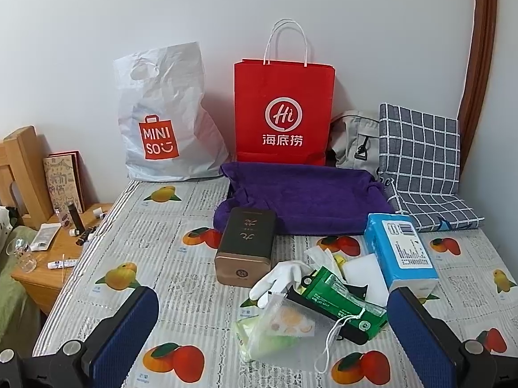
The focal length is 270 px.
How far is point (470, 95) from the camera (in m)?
0.64
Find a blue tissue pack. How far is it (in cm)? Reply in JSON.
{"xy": [393, 240], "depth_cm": 42.4}
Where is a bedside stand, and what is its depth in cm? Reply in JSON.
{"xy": [46, 280], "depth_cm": 53.6}
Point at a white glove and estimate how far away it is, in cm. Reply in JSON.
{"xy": [286, 274], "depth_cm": 37.0}
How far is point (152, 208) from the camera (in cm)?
54.9
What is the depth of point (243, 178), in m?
0.64
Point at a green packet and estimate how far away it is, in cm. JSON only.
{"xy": [326, 290], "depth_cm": 33.7}
